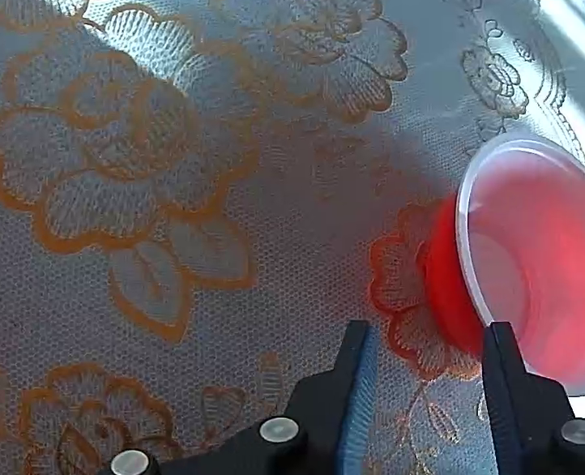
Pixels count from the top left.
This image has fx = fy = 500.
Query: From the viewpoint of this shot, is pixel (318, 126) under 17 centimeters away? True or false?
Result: False
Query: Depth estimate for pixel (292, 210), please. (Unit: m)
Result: It's 0.204 meters away.
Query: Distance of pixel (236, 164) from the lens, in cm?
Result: It's 20.1 centimeters away.
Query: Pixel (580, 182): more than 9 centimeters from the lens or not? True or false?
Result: True
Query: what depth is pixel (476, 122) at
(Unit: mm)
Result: Around 266 millimeters.
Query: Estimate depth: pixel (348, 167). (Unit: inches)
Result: I'd say 8.7 inches.
